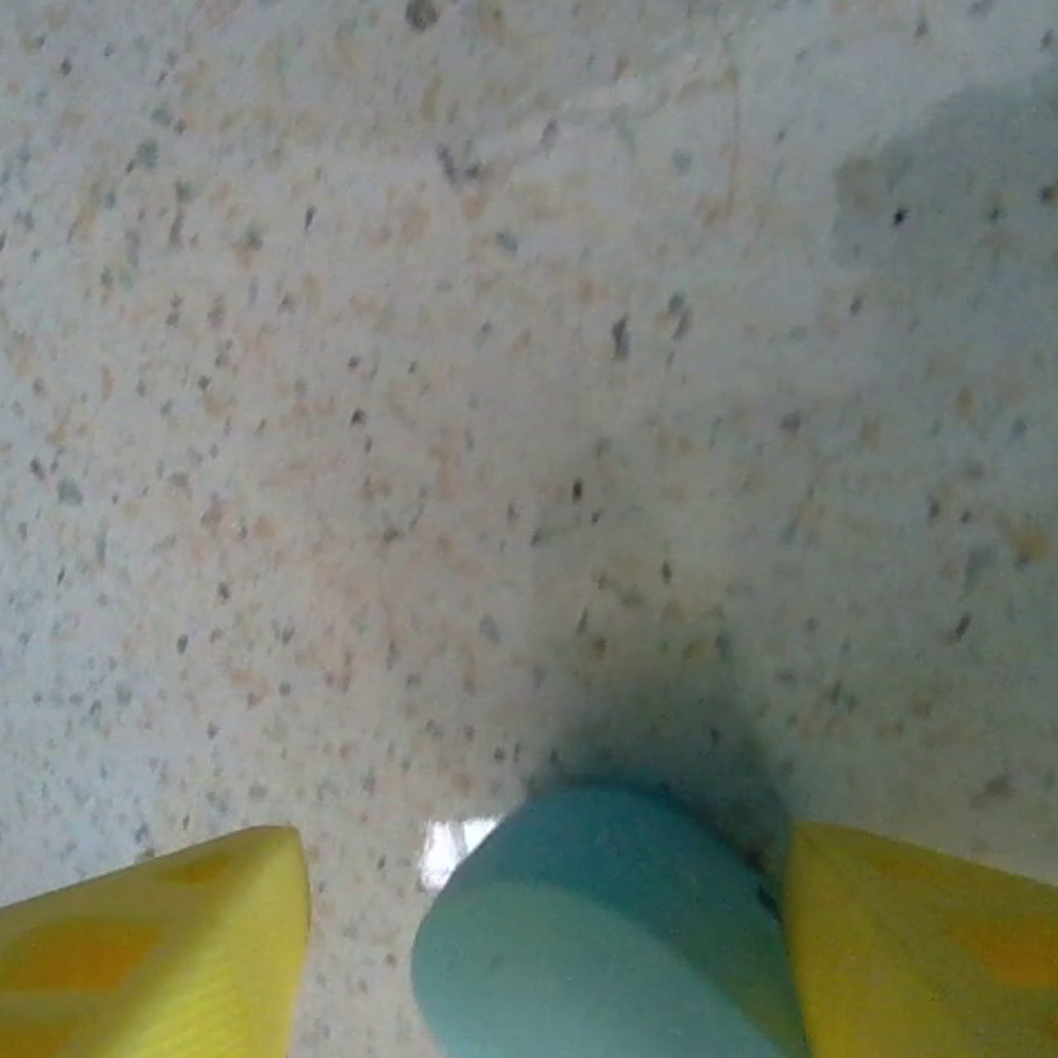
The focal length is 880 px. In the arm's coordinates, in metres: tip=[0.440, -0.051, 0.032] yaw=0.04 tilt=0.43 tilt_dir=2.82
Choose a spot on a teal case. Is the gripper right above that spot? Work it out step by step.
Teal case: at (608, 949)
Where the gripper would land: (545, 865)
Offset right in the picture ≈ 0.009 m
Offset up in the picture ≈ -0.004 m
Picture right, in the arm's axes = (cos(yaw), sin(yaw)) = (cos(0.04), sin(0.04)) = (0.999, 0.040)
Picture up, in the arm's axes = (-sin(yaw), cos(yaw)) = (-0.040, 0.999)
Move = offset right · picture right + offset up · picture up = 0.009 · (0.999, 0.040) + (-0.004) · (-0.040, 0.999) = (0.009, -0.004) m
New position = tip + move = (0.440, -0.051) + (0.009, -0.004) = (0.449, -0.055) m
Distance to move = √(0.009² + (-0.004)²) = 0.010 m
Lined up (within 0.02 m)? 0.010 < 0.02, so yes
